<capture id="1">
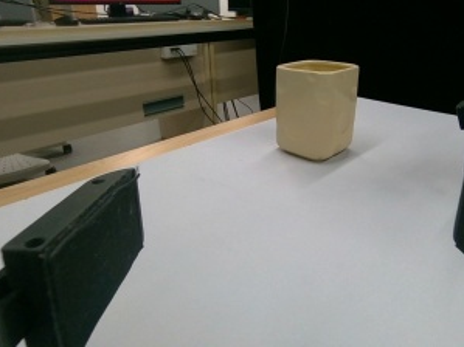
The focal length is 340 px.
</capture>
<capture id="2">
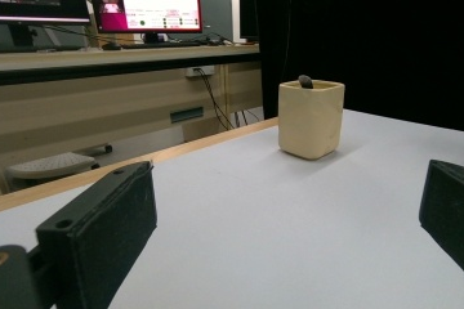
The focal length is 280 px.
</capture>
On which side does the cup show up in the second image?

right

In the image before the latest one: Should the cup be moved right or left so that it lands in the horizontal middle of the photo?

left

